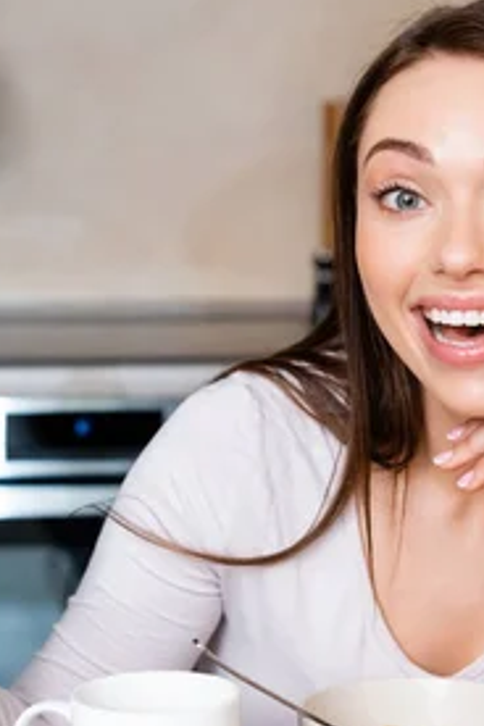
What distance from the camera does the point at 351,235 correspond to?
144 centimetres

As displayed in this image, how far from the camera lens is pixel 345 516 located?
1416 millimetres

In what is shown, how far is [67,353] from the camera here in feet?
7.53

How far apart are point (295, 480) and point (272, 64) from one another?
55.4 inches

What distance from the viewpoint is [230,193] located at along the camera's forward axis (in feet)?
9.08

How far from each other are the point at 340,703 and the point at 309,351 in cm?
48

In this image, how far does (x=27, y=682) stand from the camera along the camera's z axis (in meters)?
1.32

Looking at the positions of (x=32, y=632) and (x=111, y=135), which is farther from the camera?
(x=111, y=135)

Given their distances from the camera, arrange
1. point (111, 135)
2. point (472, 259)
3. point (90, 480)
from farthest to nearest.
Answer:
point (111, 135)
point (90, 480)
point (472, 259)

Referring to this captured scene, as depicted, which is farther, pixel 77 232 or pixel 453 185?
pixel 77 232

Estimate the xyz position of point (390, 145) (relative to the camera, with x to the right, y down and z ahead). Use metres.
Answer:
(0.10, -0.15, 1.29)

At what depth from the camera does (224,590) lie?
1.42 meters

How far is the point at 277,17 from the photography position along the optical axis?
2.74 m

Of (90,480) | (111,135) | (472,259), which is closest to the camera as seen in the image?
(472,259)

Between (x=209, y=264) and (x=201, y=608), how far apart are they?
4.66 feet

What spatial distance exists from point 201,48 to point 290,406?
4.43 ft

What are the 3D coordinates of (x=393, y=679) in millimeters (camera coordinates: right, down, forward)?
(88, 185, 1106)

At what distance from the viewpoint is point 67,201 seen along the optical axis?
9.04ft

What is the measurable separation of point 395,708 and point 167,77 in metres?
1.76

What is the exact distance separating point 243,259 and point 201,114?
0.73 feet

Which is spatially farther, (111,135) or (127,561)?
(111,135)

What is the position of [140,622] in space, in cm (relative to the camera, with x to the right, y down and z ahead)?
(-7, 19, 136)

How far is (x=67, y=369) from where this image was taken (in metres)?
2.23
